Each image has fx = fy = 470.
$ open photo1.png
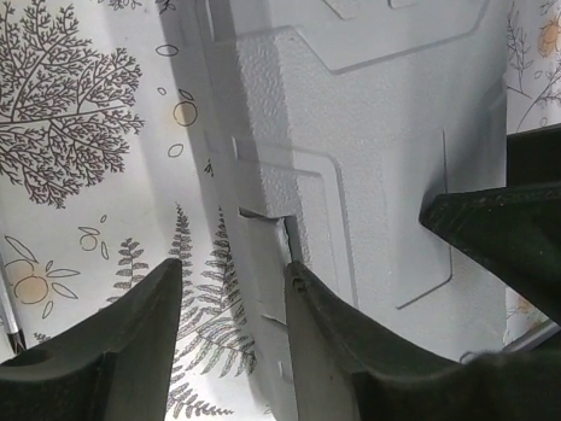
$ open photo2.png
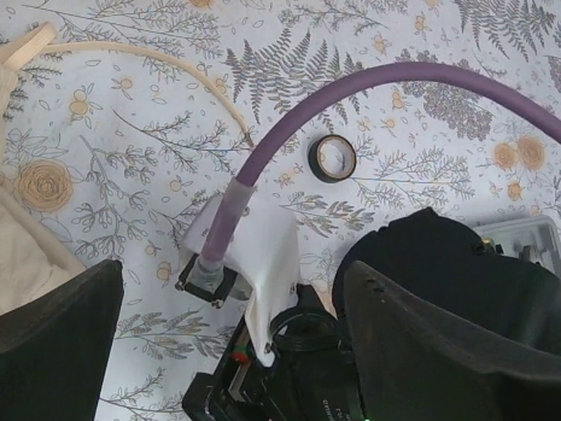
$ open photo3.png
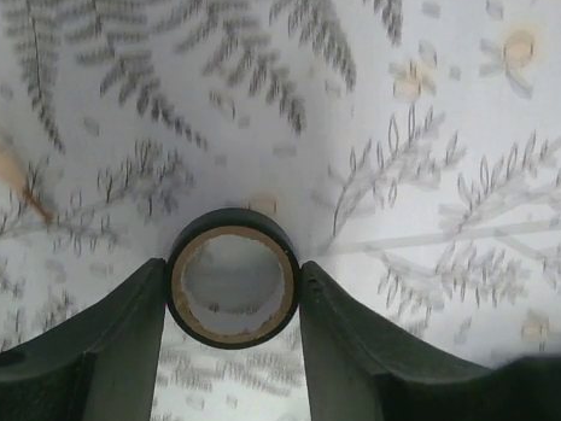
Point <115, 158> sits 138 mm from the camera.
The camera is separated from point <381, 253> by 157 mm.
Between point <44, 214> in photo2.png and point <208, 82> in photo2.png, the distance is 169 mm.
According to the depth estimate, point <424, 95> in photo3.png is 143 mm from the camera.
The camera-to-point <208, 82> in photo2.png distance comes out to 391 mm.
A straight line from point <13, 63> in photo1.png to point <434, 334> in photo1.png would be 184 mm long.
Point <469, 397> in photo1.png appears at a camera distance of 40 mm.
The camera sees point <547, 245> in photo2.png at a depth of 500 mm.
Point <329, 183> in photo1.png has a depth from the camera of 150 mm.
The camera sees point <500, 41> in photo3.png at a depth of 140 mm.
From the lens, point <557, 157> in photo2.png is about 554 mm away.
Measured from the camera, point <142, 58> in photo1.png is 155 mm away.
